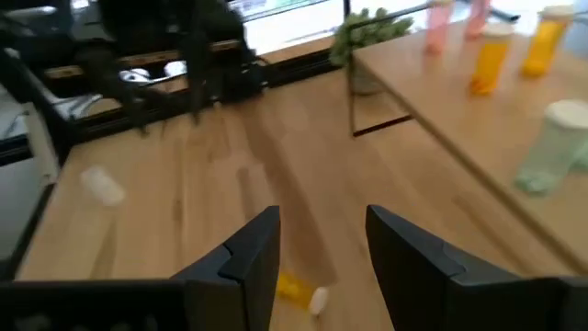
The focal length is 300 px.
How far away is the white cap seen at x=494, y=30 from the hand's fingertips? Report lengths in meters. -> Approximately 0.252 m.
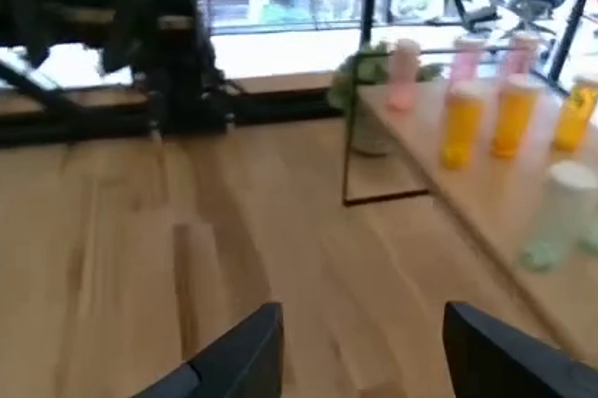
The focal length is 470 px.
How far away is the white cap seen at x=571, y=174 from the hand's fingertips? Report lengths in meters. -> Approximately 0.188 m.
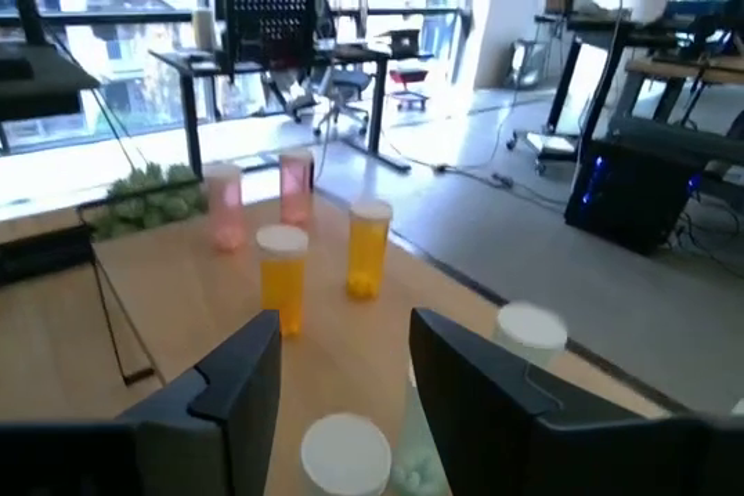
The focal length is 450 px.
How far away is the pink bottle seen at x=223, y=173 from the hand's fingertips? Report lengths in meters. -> Approximately 0.216 m.
